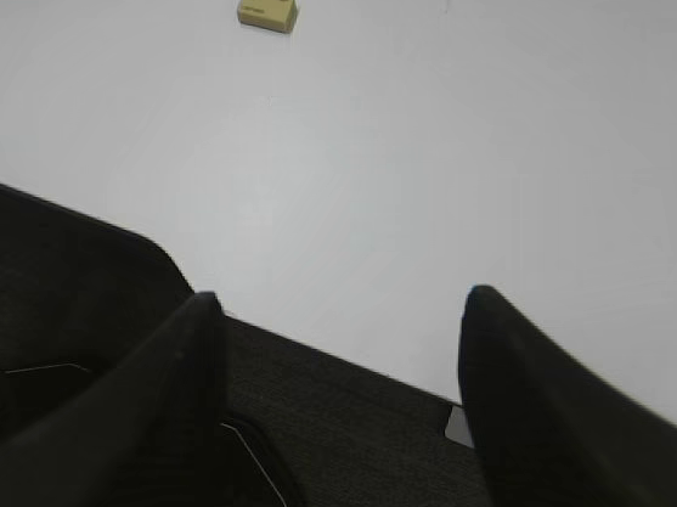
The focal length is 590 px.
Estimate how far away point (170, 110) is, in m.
0.350
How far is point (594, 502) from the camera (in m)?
0.063
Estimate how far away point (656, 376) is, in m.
0.300
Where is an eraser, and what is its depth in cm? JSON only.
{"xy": [265, 7], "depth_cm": 36.2}
